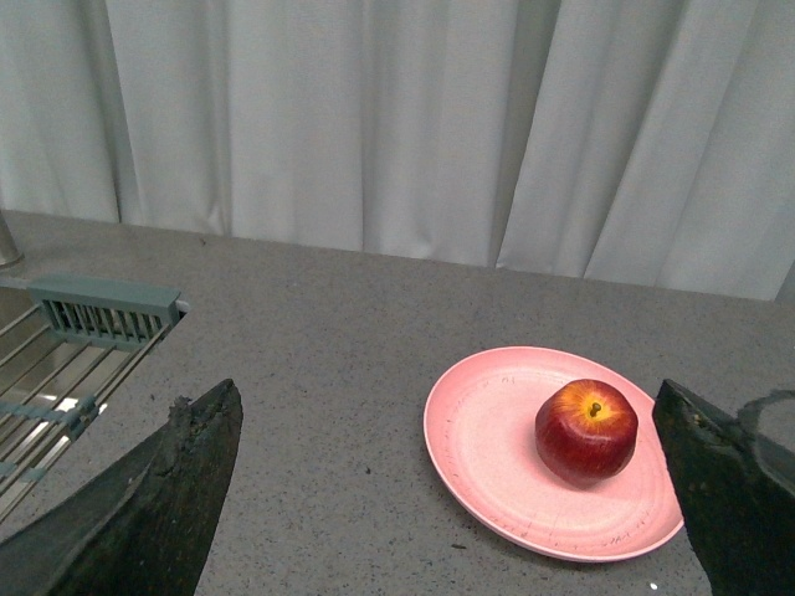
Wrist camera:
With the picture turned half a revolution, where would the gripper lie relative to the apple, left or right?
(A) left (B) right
B
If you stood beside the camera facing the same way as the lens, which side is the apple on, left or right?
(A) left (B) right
B
